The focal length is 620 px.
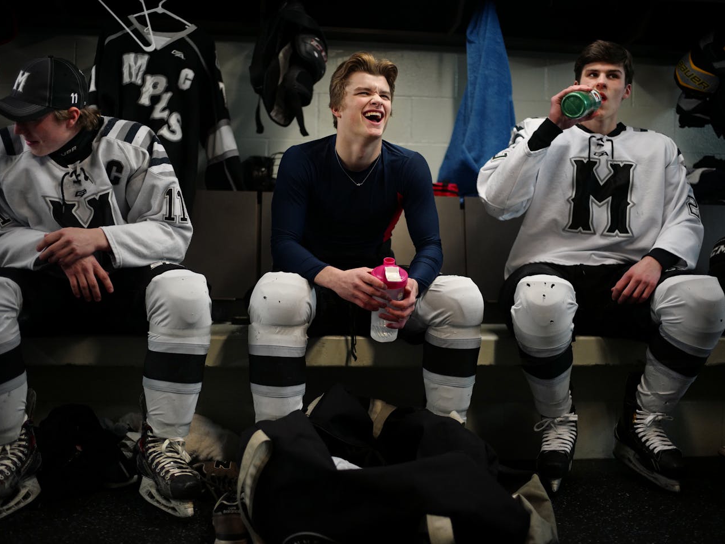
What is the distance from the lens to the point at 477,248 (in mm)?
2174

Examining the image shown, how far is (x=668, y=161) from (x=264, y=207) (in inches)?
50.9

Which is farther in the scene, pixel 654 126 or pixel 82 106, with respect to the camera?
pixel 654 126

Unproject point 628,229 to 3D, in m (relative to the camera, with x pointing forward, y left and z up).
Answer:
(1.82, -0.78, 0.12)

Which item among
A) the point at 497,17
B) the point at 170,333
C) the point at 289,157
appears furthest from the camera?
the point at 497,17

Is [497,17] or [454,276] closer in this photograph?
[454,276]

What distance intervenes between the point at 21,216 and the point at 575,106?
142cm

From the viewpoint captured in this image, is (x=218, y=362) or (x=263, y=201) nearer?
(x=218, y=362)

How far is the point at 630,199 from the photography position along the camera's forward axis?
1.85m

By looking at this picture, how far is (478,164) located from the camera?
233cm

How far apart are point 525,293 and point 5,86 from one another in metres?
2.07

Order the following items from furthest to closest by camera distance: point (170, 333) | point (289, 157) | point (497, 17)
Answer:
point (497, 17) > point (289, 157) > point (170, 333)

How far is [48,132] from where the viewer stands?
152 cm

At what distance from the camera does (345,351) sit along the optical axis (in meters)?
1.62

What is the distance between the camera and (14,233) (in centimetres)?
150

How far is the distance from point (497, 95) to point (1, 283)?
5.88 ft

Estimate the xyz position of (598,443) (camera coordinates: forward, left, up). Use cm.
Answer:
(193, -73, -53)

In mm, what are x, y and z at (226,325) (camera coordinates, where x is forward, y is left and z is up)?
(1742, 379, -149)

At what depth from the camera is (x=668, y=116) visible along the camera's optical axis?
2658 millimetres

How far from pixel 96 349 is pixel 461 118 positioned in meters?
1.58

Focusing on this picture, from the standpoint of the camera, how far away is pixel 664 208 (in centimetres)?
188

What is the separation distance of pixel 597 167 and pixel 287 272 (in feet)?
3.35

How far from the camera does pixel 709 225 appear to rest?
2.26 meters
